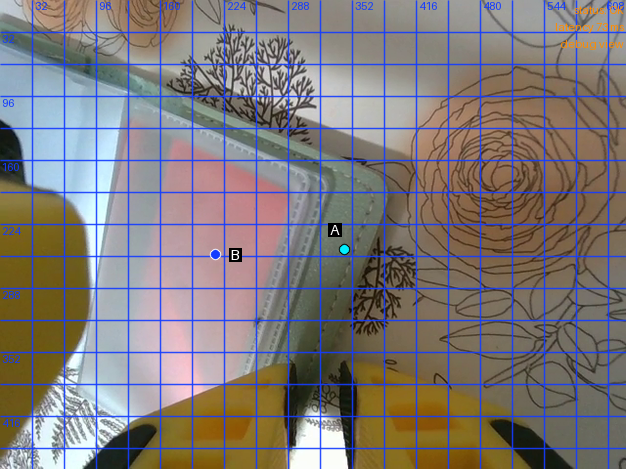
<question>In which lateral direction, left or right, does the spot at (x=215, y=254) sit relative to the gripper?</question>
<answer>Left.</answer>
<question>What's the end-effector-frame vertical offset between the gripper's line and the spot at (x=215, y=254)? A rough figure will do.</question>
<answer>3 centimeters up.</answer>
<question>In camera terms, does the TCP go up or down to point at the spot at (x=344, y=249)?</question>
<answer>Up.</answer>
